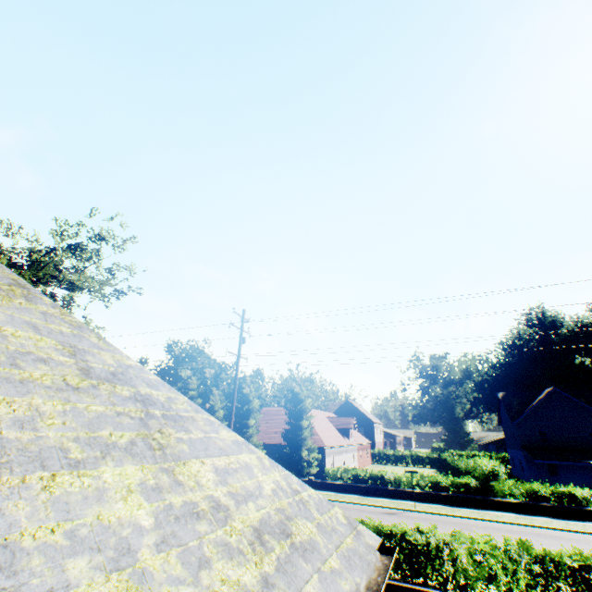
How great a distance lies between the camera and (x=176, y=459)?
2803 millimetres

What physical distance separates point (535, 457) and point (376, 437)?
2951 cm

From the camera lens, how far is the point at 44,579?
141 centimetres

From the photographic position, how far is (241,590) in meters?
2.06

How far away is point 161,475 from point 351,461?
44.5 m

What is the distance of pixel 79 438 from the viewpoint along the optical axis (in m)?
2.25

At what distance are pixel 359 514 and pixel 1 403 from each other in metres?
22.8

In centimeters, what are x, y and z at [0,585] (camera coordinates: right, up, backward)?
(-129, -126, -129)

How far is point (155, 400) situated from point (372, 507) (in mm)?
24023

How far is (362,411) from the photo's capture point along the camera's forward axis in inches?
2376

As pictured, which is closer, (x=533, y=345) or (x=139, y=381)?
(x=139, y=381)

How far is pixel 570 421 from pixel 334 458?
29.9 meters

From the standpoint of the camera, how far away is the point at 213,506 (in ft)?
8.49

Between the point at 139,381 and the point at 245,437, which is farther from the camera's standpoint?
the point at 245,437

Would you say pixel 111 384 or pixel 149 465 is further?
pixel 111 384

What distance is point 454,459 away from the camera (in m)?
38.2

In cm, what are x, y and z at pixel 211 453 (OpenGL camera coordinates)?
(-94, -175, -328)

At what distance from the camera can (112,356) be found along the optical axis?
368 centimetres

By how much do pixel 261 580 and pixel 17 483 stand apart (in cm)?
181

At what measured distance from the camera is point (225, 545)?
7.57 ft

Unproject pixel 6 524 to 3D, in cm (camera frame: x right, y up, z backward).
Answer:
(-146, -115, -150)

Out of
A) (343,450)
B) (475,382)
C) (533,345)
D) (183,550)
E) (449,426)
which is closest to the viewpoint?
(183,550)

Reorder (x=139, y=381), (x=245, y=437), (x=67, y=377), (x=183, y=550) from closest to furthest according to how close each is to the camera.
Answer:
(x=183, y=550) → (x=67, y=377) → (x=139, y=381) → (x=245, y=437)
